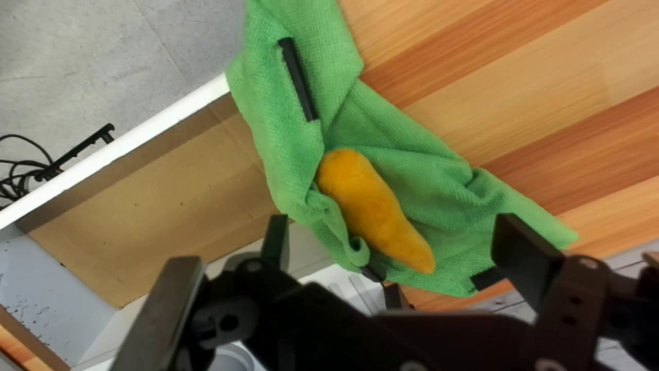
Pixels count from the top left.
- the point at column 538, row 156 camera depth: 25.5 cm
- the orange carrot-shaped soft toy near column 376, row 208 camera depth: 22.6 cm
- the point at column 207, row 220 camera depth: 40.0 cm
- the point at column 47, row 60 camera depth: 80.9 cm
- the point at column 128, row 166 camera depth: 36.0 cm
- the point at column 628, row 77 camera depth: 22.8 cm
